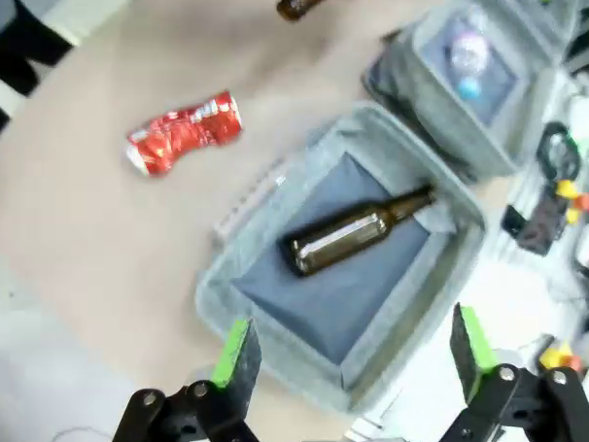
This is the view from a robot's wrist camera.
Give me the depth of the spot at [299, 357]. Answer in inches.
14.7 in
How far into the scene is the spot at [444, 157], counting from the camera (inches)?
17.2 in
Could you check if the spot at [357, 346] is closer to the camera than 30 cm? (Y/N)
N
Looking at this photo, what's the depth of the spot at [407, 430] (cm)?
53.8 cm
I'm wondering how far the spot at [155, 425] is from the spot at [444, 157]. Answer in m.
0.451 m
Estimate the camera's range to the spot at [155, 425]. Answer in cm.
8.2 cm
